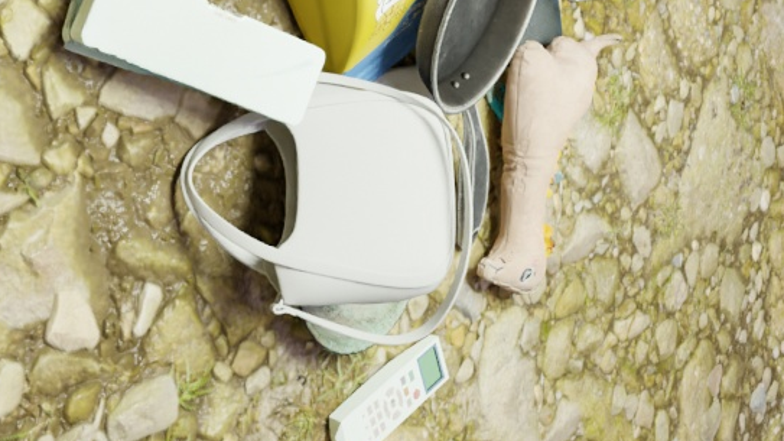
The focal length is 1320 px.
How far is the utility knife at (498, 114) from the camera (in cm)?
137.2
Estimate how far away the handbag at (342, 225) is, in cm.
105.3
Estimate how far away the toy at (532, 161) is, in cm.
134.3
